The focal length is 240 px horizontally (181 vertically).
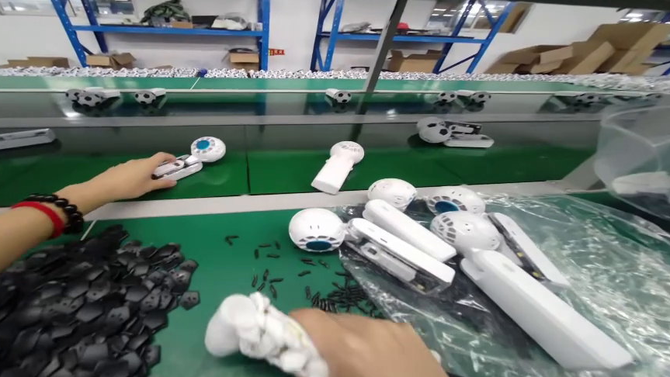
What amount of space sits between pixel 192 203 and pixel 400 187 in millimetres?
313

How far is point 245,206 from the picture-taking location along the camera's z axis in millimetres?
365

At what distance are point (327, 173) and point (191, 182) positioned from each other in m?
0.26

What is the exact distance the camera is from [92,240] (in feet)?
0.84

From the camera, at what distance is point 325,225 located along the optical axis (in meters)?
0.29

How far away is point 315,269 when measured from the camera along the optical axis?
30.7 centimetres

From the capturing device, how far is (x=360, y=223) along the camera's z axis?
31.5 centimetres

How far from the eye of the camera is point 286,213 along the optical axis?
1.223ft

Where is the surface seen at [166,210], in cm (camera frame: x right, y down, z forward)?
(-25.0, 4.9, 32.6)

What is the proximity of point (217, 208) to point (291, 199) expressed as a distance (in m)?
0.12

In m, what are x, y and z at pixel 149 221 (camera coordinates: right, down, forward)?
(-0.259, 0.067, 0.304)

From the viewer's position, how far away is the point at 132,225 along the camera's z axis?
0.29m

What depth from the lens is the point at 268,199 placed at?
1.268 ft

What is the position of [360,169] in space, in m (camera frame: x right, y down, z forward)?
(0.051, -0.057, 0.555)

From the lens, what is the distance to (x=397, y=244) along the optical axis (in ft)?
0.99
